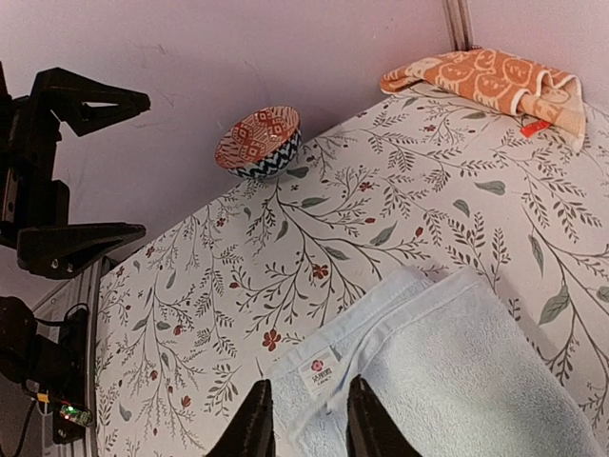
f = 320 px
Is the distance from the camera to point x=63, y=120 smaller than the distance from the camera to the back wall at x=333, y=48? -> yes
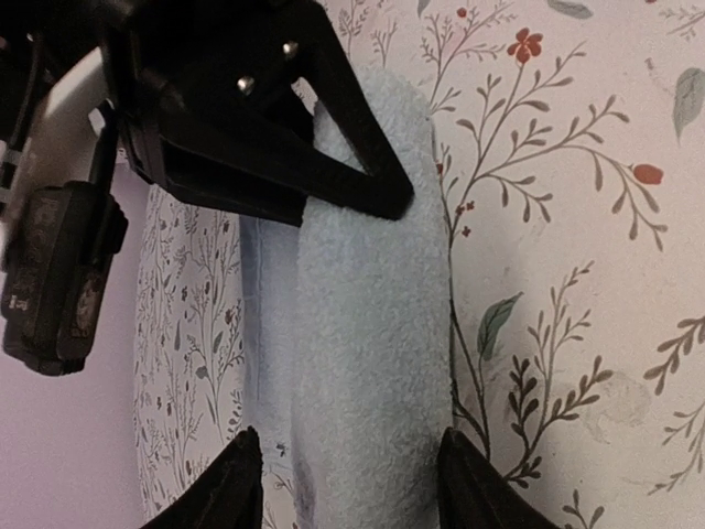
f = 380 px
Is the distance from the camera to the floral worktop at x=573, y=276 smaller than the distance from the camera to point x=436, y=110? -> yes
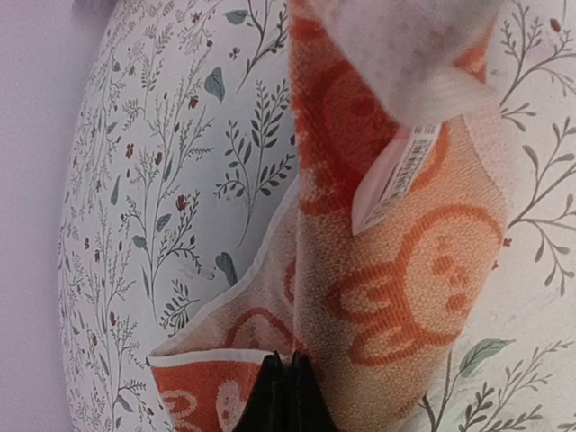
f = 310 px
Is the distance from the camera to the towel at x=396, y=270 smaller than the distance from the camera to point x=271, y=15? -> yes
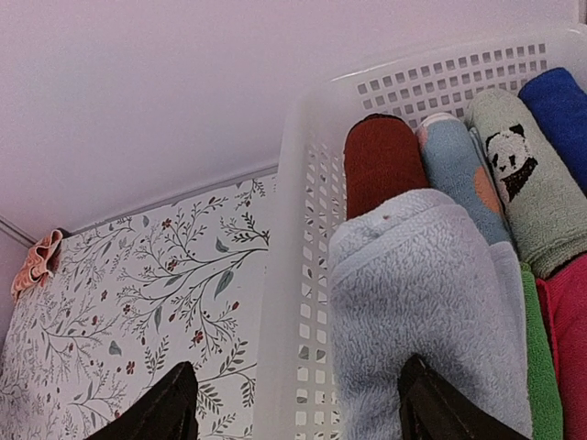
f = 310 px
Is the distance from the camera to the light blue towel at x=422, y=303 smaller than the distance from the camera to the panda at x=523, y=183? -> yes
